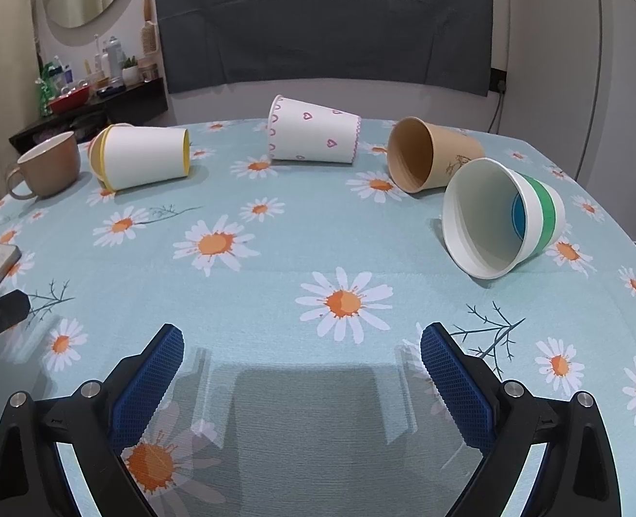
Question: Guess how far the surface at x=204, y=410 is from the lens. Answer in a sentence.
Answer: From the lens, the surface at x=204, y=410 is about 5 in away.

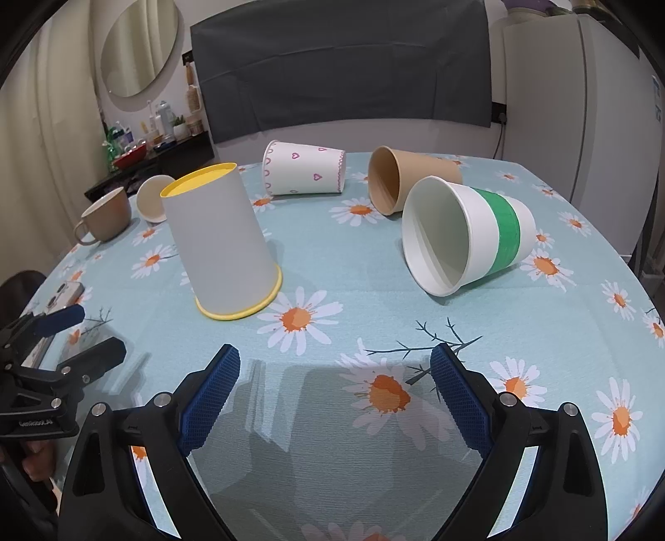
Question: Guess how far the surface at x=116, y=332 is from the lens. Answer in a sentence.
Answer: From the lens, the surface at x=116, y=332 is about 6 in away.

